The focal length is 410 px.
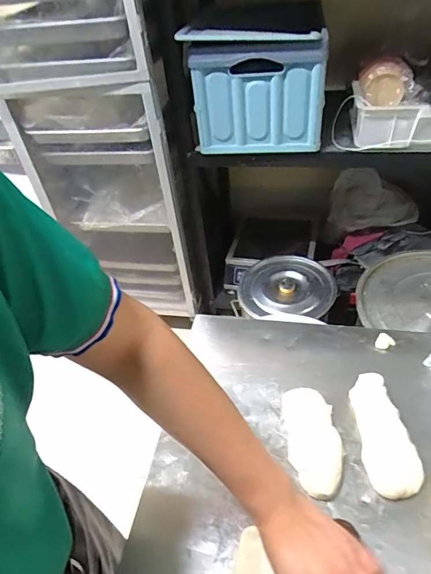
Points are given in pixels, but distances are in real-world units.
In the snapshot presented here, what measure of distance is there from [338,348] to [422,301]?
69.8cm

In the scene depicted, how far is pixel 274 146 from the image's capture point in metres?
1.204

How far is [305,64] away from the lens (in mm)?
1050

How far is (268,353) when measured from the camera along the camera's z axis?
0.633m

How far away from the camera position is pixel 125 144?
4.048 ft

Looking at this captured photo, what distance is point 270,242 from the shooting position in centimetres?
172.4

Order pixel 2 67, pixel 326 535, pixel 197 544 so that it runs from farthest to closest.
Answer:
1. pixel 2 67
2. pixel 197 544
3. pixel 326 535

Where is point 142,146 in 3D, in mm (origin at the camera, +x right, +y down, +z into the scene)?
(-220, -422, 1225)

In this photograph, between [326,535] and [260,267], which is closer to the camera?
[326,535]

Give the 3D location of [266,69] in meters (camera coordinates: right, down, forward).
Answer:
(0.137, -0.589, 1.100)

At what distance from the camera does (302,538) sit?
1.232ft

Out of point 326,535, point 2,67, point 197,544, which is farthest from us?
point 2,67

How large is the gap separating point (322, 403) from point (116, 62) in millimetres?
1032

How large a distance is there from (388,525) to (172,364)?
1.011ft

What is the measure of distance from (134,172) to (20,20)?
482mm

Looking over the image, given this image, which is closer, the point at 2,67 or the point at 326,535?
the point at 326,535

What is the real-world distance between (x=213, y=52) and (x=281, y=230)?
782 millimetres

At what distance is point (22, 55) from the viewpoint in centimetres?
116.7

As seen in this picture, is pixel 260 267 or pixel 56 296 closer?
pixel 56 296

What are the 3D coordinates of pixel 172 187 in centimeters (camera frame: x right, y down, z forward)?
(-14.3, -33.0, 134.5)

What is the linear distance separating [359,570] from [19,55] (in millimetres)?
1404

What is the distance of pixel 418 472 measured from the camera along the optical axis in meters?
0.471

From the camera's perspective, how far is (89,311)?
30.1 cm
